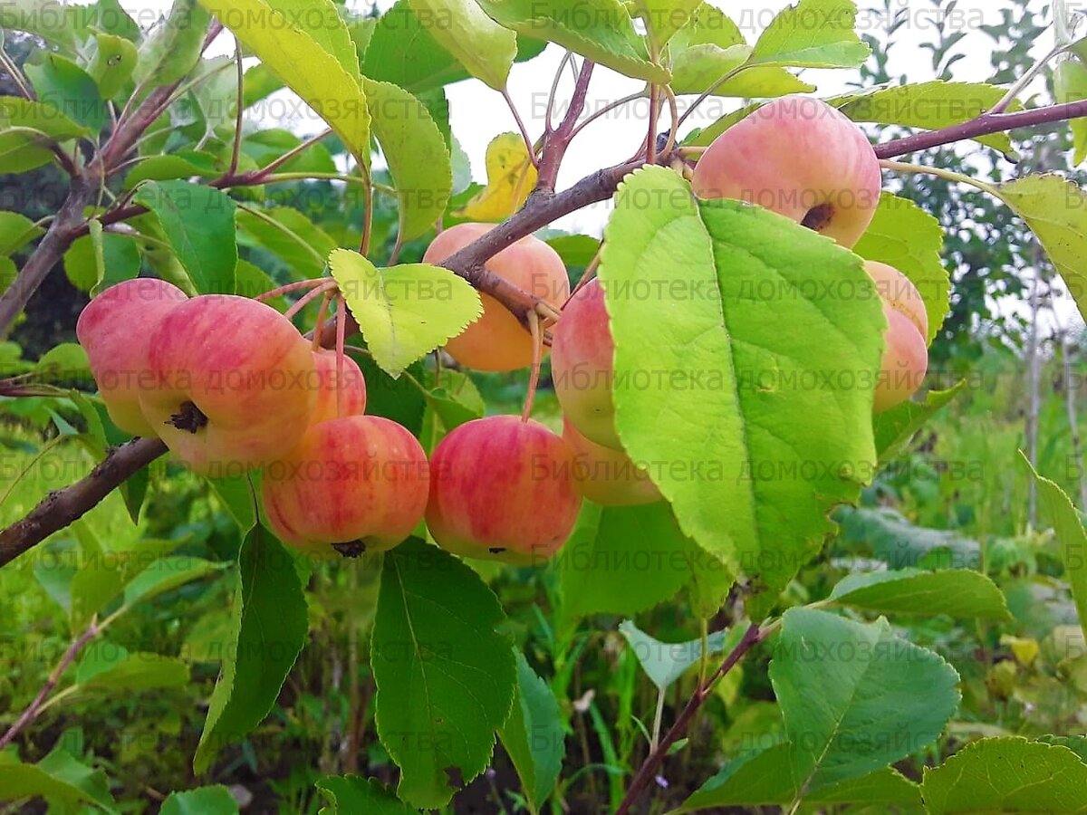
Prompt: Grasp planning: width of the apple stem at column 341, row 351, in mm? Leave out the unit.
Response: 2

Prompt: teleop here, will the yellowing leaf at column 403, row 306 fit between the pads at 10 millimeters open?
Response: Nope

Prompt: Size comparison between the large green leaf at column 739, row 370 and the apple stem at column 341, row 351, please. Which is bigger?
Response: large green leaf

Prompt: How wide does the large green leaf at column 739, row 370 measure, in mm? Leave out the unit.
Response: 55

